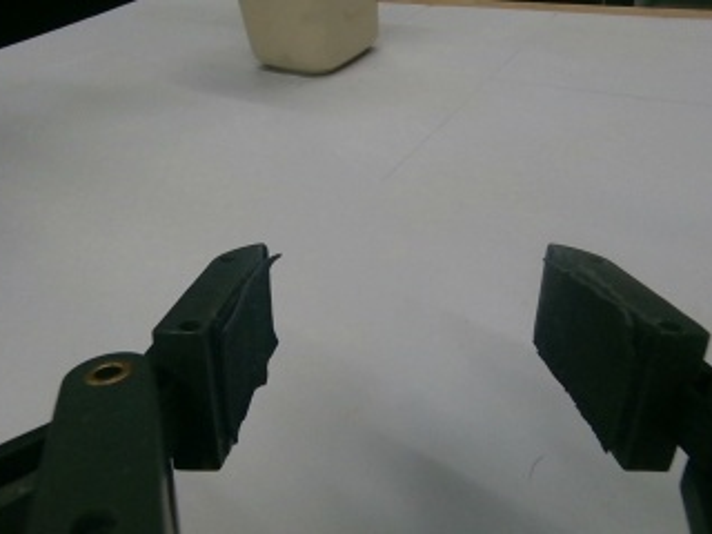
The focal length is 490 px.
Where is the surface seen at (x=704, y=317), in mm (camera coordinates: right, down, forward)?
(111, 16, 151)

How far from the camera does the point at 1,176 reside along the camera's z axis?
0.28 meters

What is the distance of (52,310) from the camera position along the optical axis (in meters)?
0.19

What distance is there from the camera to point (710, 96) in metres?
0.26

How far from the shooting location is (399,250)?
0.19 m

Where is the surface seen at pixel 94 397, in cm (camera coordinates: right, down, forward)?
(-3.4, 1.7, 6.3)

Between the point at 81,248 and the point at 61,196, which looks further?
the point at 61,196

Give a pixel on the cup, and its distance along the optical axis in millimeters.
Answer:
[310,34], 321 millimeters

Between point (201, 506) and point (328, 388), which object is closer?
point (201, 506)

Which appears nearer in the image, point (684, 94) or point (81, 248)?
point (81, 248)

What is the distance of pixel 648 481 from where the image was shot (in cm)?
11.7

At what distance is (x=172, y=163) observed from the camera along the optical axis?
27.4 centimetres

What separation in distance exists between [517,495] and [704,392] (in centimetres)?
6.4

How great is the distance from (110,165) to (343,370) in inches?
8.15

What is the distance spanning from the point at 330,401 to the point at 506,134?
17.7cm

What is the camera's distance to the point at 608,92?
0.903ft

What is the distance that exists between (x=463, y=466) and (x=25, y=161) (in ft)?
1.01

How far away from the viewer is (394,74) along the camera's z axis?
1.090ft
